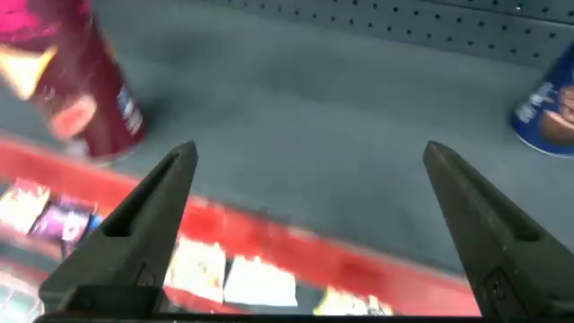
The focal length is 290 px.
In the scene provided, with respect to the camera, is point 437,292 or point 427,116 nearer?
point 437,292

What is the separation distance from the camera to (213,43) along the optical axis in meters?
0.36

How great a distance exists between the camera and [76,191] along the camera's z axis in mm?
251

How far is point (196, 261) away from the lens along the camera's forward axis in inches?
23.13

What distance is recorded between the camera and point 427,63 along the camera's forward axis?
0.36 metres

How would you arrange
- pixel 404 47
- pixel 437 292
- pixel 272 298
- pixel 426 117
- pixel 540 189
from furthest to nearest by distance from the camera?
pixel 272 298, pixel 404 47, pixel 426 117, pixel 540 189, pixel 437 292

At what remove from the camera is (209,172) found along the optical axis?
0.775 feet

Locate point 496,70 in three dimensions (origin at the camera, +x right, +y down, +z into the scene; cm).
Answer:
(25.3, -11.2, 35.7)

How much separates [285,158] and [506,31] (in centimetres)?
31.5

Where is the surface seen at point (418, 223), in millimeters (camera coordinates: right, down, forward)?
(97, 45, 219)

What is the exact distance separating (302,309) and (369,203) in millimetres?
425

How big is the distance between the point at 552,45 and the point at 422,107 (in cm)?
18.9

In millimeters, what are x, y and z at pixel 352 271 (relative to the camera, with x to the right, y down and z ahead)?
(45, 75, 206)

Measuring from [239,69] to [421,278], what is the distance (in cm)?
26.7

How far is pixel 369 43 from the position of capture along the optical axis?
38.1 centimetres

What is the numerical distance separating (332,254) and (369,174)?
7.8cm

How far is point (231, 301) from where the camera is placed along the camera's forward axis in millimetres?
560

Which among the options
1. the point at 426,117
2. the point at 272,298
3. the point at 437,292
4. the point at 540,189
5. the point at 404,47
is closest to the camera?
the point at 437,292

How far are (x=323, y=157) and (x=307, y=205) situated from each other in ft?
0.17

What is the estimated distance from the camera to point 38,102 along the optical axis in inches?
7.31

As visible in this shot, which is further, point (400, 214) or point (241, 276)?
point (241, 276)

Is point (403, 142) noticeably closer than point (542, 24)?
Yes

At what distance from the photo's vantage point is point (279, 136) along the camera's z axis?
268 millimetres
